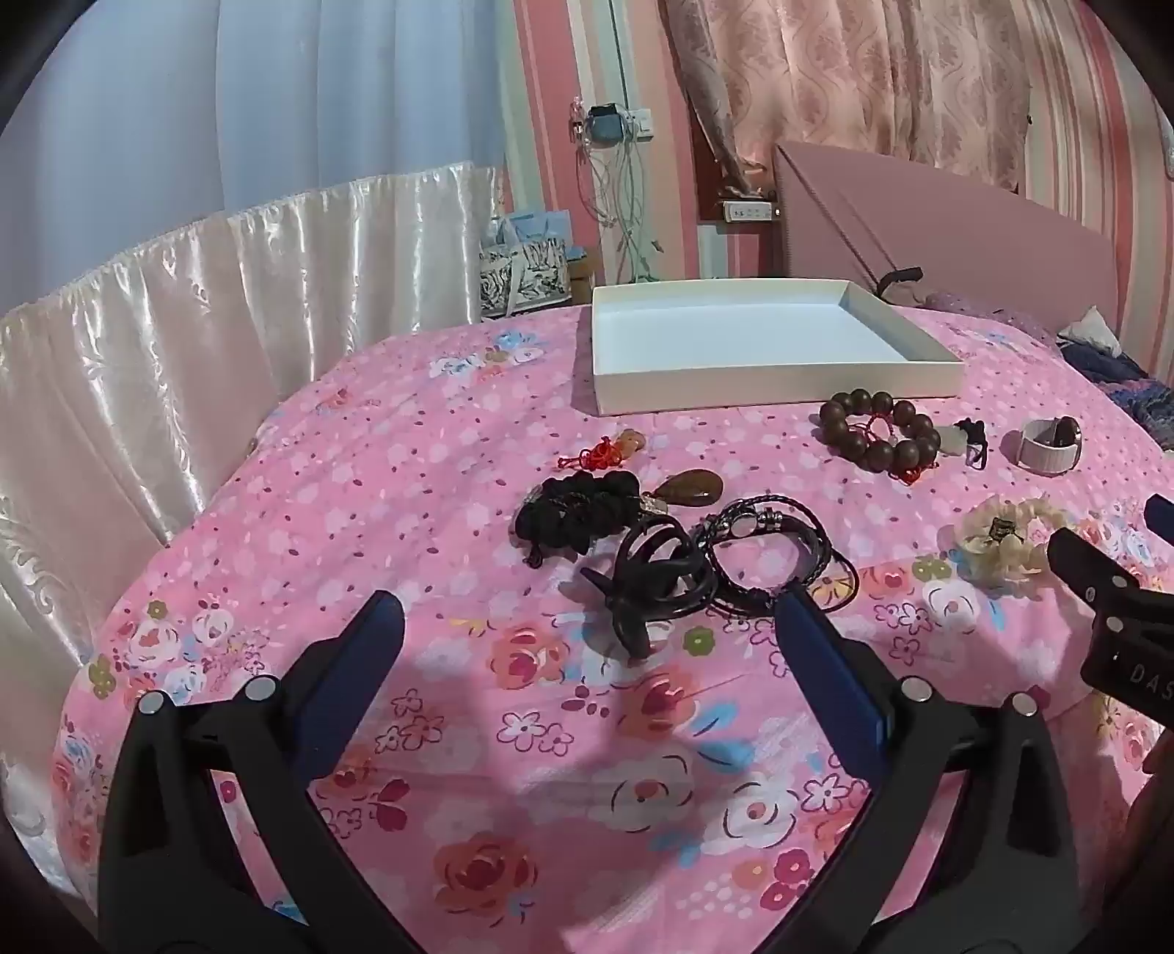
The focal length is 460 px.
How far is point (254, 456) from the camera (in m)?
0.361
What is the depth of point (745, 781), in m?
0.126
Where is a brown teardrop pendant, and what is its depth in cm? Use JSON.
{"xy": [690, 488], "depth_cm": 25.1}
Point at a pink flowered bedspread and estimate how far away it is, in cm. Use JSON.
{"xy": [527, 789], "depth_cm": 13.5}
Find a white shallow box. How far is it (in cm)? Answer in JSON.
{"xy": [711, 343], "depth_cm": 41.7}
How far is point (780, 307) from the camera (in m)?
0.488
